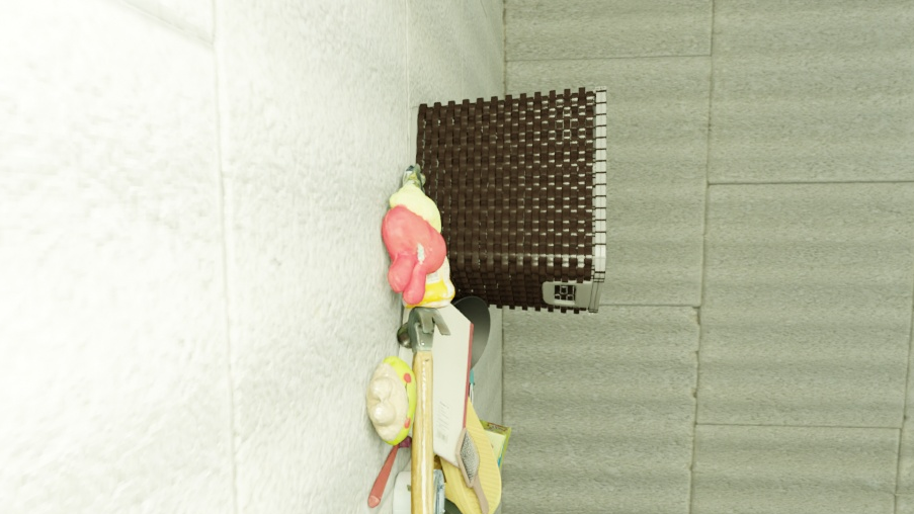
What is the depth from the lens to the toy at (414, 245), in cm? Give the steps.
Edges: (406, 184), (422, 303)
Actual span across the line of sight ≈ 13.0 cm
Span in pixels = √((422 - 406)² + (303 - 184)²) = 120 px
Focal length ≈ 930 px
Depth = focal length × actual span / span in pixels = 930 × 13.0 / 120 = 100.8 cm
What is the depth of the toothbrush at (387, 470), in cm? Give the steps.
Edges: (407, 436), (369, 507)
Actual span across the line of sight ≈ 8.8 cm
Span in pixels = √((407 - 369)² + (507 - 436)²) = 81 px
Depth = focal length × actual span / span in pixels = 930 × 8.8 / 81 = 101.0 cm
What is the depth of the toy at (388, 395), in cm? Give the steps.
Edges: (395, 356), (388, 444)
Actual span across the line of sight ≈ 9.0 cm
Span in pixels = √((395 - 388)² + (444 - 356)²) = 88 px
Depth = focal length × actual span / span in pixels = 930 × 9.0 / 88 = 95.1 cm
